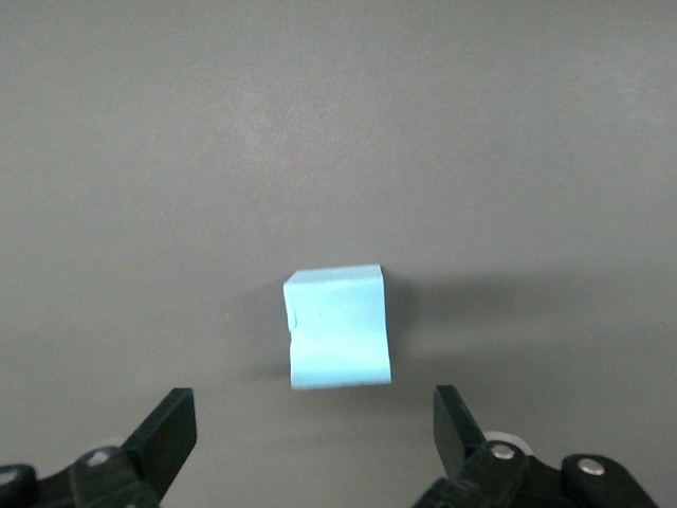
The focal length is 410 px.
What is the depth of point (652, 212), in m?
0.276
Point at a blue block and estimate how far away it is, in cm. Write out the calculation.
Position in the image: (336, 340)
Endpoints: (289, 331), (386, 324)
Apparent size = √((386 - 289)² + (331 - 324)²) = 97 px
Actual size ≈ 5.4 cm
Distance from the camera = focal length · actual size / apparent size = 410 · 5.4 / 97 = 22.8 cm
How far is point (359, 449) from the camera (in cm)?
29.9
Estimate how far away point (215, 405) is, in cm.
30.1
